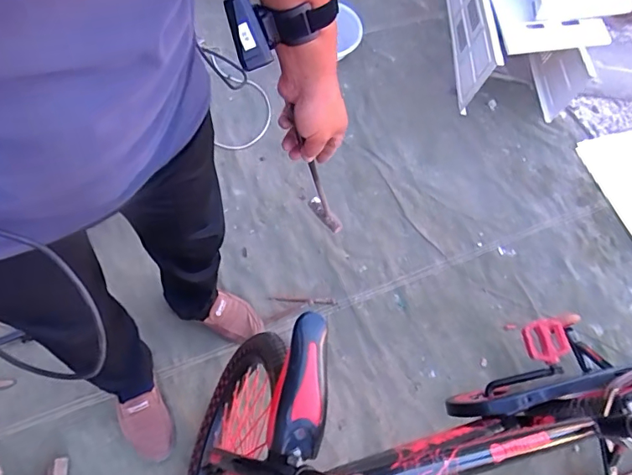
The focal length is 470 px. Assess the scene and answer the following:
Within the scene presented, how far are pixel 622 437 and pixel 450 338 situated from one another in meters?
0.59

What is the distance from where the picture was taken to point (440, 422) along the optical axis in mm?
1125

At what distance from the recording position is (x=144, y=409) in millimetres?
1048

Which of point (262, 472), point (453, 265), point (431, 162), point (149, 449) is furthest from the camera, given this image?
point (431, 162)

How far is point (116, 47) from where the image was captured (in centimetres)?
27.8

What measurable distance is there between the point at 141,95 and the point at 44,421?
1.01 m

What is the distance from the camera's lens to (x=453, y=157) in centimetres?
149.9

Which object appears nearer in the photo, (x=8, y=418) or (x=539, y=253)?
(x=8, y=418)

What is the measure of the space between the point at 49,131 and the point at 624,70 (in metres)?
2.18

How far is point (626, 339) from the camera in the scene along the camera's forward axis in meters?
1.22

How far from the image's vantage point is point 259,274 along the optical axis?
1290mm

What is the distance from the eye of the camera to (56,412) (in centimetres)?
106.6

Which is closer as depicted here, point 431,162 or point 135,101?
point 135,101

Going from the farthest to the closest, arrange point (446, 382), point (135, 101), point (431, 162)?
point (431, 162), point (446, 382), point (135, 101)

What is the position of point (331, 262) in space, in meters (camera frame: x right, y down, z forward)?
(0.043, 0.069, 1.313)

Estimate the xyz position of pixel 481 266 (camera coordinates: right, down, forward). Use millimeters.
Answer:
(476, 83, 1354)

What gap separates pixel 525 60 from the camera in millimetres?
1784

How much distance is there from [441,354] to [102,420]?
0.84 metres

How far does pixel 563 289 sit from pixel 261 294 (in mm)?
841

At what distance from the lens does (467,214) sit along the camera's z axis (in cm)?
141.3

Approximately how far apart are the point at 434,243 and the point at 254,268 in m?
0.53

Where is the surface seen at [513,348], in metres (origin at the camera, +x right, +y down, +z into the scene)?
(0.516, 0.290, 1.230)

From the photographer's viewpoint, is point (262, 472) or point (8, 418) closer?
point (262, 472)
